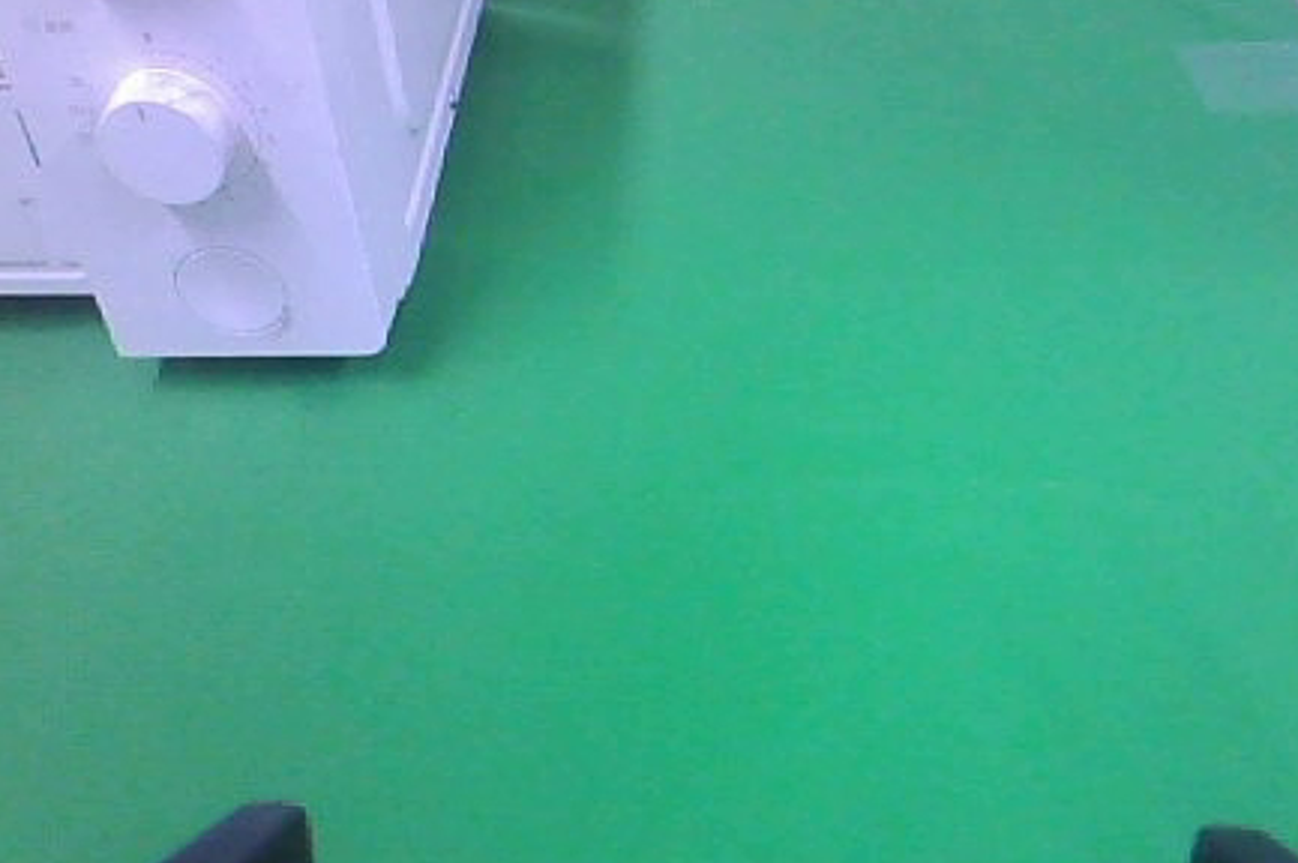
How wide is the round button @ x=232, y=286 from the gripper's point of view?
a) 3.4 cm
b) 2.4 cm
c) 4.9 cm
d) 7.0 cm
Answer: a
